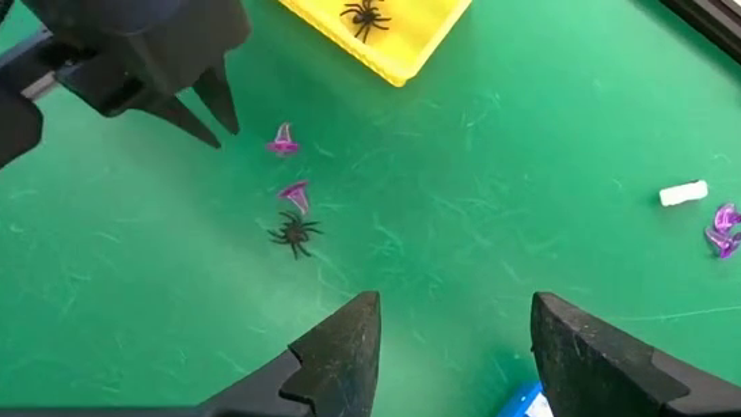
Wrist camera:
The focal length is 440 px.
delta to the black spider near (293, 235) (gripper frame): left 10.0 centimeters, down 4.6 centimeters, forward 18.7 centimeters
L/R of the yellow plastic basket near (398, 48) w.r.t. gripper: left
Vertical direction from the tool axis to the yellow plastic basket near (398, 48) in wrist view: up
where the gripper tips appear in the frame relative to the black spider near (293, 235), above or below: below
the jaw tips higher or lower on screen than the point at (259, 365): higher
